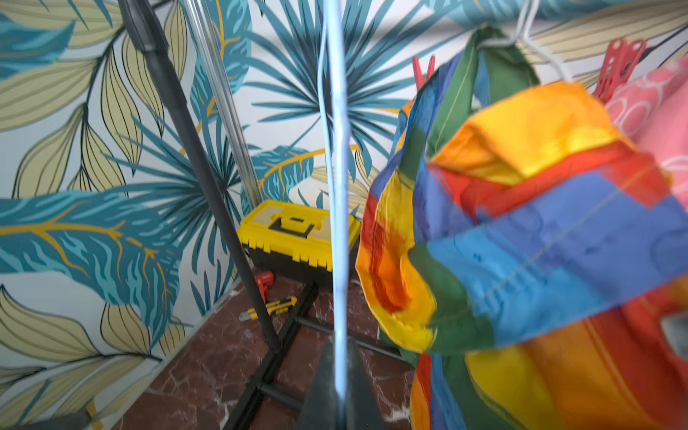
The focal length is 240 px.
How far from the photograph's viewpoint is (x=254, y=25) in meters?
0.563

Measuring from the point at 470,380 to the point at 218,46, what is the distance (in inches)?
31.30

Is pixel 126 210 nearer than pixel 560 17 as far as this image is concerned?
No

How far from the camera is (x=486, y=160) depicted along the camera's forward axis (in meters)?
0.149

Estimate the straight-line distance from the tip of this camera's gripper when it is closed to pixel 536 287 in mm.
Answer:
105

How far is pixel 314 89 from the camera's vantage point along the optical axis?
592mm

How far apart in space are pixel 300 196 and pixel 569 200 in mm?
724

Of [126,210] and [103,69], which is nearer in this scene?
[103,69]

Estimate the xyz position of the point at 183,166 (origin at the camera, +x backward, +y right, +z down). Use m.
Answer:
(-0.621, -0.398, -0.107)

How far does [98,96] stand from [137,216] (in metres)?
0.230

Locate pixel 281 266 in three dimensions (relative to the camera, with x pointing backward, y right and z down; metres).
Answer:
(-0.749, -0.174, 0.159)

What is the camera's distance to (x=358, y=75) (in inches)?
21.18

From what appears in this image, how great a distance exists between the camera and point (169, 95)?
11.06 inches

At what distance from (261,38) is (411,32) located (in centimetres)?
34.7

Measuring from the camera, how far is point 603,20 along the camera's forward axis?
1.188 ft

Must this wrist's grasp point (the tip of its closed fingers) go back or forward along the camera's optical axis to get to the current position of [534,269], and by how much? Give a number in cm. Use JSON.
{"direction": "forward", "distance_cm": 2.6}

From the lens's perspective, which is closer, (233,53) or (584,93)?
(584,93)

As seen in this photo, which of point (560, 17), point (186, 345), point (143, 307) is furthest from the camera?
point (186, 345)

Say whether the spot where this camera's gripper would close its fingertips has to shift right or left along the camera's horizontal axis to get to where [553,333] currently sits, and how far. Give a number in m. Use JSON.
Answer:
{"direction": "right", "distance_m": 0.112}

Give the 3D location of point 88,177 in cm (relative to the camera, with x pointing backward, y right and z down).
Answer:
(-45.6, -47.3, -6.0)

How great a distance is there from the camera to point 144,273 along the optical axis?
1.895 feet

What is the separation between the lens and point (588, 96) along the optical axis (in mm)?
115

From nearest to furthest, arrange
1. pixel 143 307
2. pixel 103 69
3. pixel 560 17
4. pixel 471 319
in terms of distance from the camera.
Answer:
pixel 471 319, pixel 560 17, pixel 103 69, pixel 143 307

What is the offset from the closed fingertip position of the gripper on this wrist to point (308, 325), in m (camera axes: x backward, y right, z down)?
(-0.523, -0.077, 0.222)

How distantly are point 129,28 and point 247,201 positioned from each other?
63.1 centimetres

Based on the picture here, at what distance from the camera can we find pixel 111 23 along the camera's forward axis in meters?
0.447

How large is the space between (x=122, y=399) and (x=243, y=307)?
316mm
